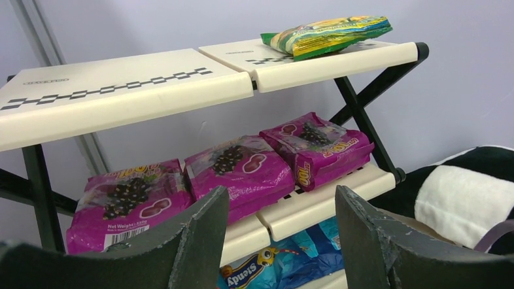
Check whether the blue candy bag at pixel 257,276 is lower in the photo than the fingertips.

yes

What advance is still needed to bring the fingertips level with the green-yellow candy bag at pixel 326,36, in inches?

8.7

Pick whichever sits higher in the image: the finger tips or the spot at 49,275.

the finger tips

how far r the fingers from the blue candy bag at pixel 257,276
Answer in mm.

407

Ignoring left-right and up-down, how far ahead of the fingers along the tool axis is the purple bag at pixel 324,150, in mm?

210

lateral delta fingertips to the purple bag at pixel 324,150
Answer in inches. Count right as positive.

+2.6

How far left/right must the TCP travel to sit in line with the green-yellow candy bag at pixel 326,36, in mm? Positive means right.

+49

